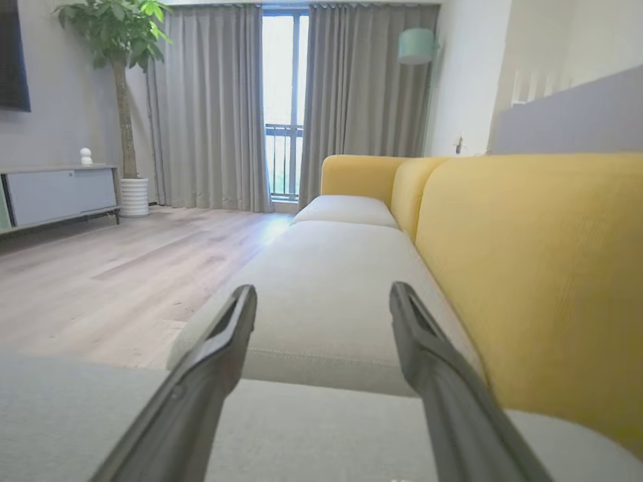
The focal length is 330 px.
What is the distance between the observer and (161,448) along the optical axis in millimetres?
55

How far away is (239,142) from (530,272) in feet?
11.60

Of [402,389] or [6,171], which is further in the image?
[6,171]

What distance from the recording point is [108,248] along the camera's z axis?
2.14 metres

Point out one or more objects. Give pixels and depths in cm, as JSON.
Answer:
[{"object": "potted plant", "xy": [114, 41], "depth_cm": 273.0}, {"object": "TV cabinet", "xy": [3, 197], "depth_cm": 185.4}]

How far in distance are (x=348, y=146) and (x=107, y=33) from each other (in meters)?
2.26

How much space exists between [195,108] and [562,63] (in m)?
3.28

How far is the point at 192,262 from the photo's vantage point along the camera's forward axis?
196.9 cm

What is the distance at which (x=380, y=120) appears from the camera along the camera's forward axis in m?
3.43

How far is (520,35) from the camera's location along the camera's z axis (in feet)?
4.85

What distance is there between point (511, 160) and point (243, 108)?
3287mm

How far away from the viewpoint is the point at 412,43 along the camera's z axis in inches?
109.09

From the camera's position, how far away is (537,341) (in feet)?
1.54

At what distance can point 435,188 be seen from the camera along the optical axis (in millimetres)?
1243

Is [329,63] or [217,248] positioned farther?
[329,63]

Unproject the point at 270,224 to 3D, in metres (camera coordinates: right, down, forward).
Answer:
(-0.478, -0.153, 3.143)

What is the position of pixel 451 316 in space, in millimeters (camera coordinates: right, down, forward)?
(266, 156, 667)
